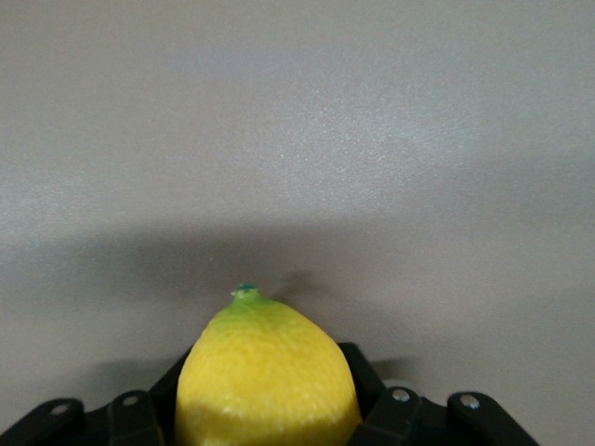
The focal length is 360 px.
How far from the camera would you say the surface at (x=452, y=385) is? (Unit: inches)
5.8
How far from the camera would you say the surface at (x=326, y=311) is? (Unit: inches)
5.8
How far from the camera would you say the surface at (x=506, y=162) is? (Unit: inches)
5.6
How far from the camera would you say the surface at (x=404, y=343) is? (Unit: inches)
5.8
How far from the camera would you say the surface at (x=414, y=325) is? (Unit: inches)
5.8
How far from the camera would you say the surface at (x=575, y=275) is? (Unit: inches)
5.7
